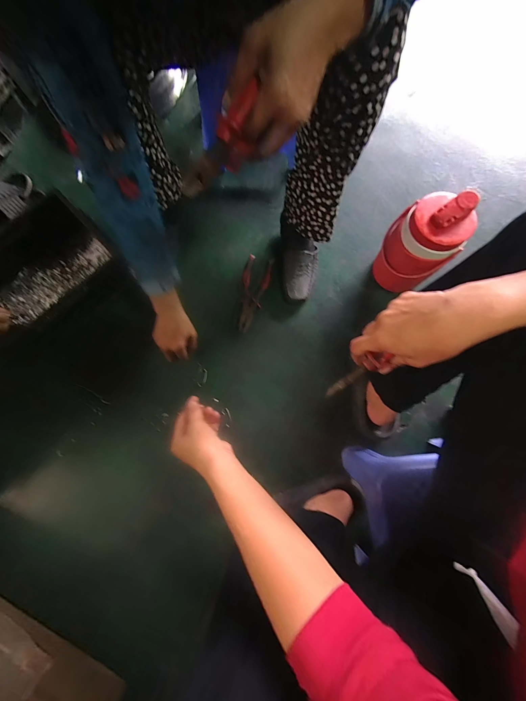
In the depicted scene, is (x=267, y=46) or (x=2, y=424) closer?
(x=267, y=46)

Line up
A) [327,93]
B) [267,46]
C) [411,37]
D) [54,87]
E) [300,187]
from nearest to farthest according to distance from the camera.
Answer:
[267,46] < [54,87] < [327,93] < [300,187] < [411,37]

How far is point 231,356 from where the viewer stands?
0.64 metres

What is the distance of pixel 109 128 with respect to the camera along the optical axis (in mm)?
322

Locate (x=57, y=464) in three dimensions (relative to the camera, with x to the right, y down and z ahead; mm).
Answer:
(-478, 265, 630)

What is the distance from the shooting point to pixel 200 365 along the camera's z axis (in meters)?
0.64

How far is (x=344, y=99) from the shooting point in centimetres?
34.8

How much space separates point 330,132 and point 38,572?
0.99 metres

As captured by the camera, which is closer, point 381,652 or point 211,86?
point 381,652

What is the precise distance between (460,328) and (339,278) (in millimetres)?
485

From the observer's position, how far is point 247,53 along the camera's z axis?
248 millimetres

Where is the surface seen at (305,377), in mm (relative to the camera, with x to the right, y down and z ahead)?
(99, 63, 630)

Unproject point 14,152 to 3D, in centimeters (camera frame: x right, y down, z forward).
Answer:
(-68.6, -54.6, 74.8)

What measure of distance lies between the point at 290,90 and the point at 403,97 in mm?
815

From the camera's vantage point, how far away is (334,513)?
0.47 m

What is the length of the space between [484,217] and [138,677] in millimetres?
1310

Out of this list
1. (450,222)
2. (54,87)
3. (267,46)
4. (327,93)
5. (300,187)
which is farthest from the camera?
(300,187)

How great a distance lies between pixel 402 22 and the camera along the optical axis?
0.949 feet

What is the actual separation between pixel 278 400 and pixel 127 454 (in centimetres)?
39.7

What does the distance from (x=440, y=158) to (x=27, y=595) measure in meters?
1.42

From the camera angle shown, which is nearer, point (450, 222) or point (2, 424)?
point (450, 222)

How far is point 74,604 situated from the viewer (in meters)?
0.57

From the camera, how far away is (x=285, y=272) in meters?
0.65
